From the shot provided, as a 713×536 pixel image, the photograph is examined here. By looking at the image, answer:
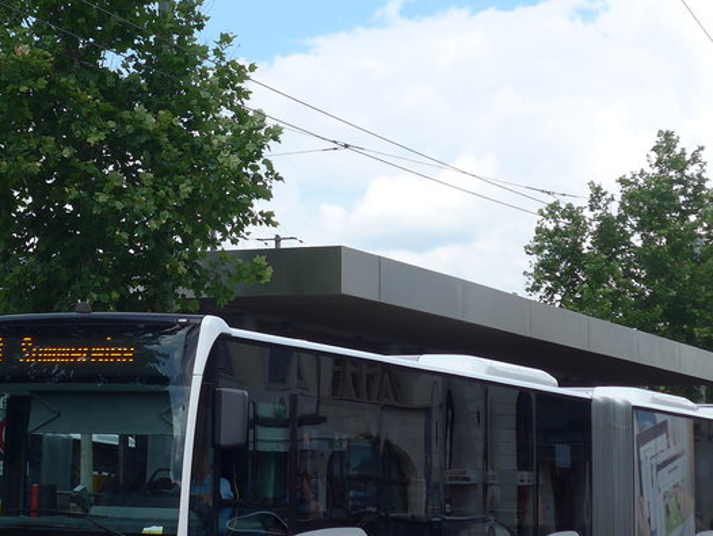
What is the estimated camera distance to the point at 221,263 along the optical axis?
83.2 feet

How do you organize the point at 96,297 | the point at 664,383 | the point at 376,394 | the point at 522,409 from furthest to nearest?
the point at 664,383 → the point at 96,297 → the point at 522,409 → the point at 376,394

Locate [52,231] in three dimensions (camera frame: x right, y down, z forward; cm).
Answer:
(-406, -49, 2438)

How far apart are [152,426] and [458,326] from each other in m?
20.0

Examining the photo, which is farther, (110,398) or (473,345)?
(473,345)

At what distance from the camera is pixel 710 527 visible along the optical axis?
24635mm

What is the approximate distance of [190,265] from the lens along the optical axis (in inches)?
954

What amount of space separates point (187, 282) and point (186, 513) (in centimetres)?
1178

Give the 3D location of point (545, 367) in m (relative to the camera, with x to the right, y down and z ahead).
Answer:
(4.41, 2.32, 43.58)

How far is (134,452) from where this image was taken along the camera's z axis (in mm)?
13092

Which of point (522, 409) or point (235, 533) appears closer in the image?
point (235, 533)

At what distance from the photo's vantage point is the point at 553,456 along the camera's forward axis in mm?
19310

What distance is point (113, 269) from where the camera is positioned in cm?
2421

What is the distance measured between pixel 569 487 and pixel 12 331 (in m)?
7.79

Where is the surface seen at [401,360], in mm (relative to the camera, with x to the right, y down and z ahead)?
(395, 808, 16235)

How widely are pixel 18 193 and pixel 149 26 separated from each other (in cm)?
283

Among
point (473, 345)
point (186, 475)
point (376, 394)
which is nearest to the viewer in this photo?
point (186, 475)

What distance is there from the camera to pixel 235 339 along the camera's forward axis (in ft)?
44.8

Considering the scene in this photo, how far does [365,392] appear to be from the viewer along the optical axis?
15.4m

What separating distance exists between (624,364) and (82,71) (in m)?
22.1

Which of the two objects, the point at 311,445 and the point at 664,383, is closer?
the point at 311,445

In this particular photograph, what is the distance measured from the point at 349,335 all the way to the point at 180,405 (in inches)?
830

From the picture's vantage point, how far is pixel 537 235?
54604 millimetres
